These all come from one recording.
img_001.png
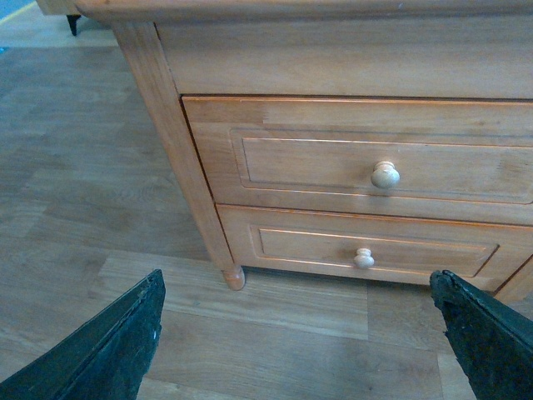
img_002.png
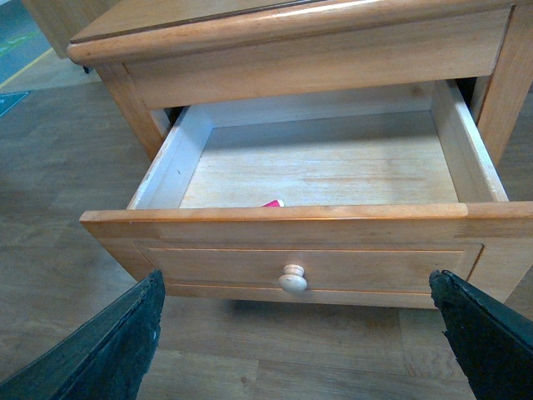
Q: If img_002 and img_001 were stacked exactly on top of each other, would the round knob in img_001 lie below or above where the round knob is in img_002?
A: above
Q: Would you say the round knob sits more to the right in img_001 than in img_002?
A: yes
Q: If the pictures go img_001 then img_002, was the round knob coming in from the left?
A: no
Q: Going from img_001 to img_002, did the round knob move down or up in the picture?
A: down
